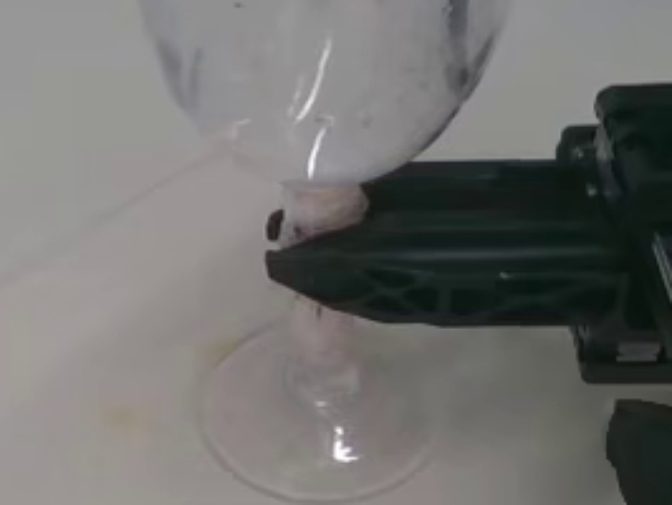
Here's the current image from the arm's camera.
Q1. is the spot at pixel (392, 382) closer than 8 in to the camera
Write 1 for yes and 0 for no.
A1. 0

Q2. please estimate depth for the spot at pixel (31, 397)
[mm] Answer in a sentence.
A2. The z-distance from the camera to the spot at pixel (31, 397) is 271 mm.

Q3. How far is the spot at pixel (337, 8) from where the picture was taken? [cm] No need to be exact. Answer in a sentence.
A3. The spot at pixel (337, 8) sits 18 cm from the camera.

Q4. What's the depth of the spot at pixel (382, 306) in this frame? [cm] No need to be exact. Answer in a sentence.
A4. The estimated depth of the spot at pixel (382, 306) from the camera is 22 cm.

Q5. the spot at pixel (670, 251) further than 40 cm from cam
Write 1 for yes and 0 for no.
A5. 0

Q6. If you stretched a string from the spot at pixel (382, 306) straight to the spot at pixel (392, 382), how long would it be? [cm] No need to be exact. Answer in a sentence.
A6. The direct distance between the spot at pixel (382, 306) and the spot at pixel (392, 382) works out to 6 cm.

